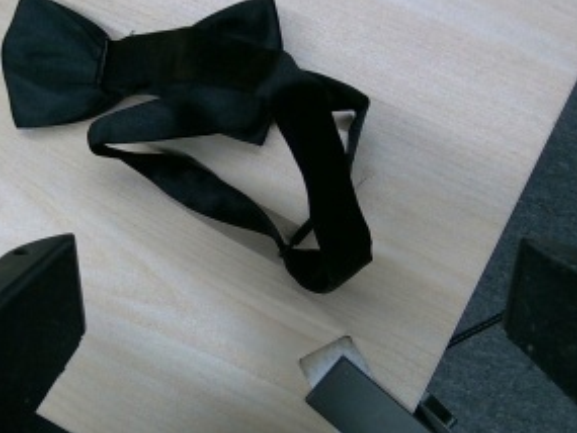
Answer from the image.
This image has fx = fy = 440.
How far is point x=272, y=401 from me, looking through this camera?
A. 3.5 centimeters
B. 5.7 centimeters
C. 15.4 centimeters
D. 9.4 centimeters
C. 15.4 centimeters
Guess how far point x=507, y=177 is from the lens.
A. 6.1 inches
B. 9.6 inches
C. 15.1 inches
A. 6.1 inches
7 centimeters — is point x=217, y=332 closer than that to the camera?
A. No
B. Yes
A. No
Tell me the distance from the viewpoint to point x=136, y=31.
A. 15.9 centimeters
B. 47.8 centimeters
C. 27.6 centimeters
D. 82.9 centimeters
A. 15.9 centimeters
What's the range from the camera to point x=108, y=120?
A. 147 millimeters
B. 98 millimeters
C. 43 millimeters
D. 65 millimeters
A. 147 millimeters
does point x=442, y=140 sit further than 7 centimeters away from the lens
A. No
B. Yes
B. Yes
